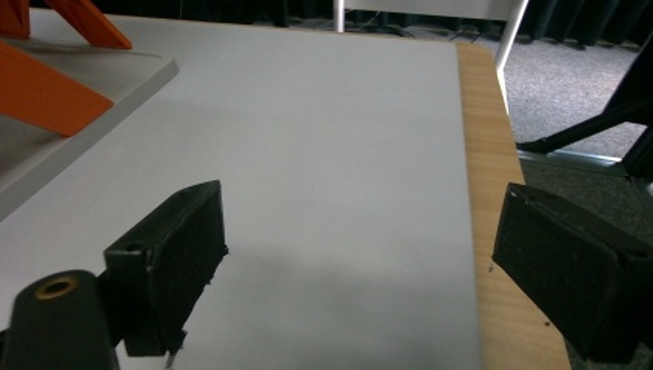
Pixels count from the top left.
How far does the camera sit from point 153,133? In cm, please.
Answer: Roughly 21.5 cm.
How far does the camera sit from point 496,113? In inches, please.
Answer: Roughly 10.4 in.
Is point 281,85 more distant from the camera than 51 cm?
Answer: Nope.
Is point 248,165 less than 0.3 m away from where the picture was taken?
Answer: Yep.
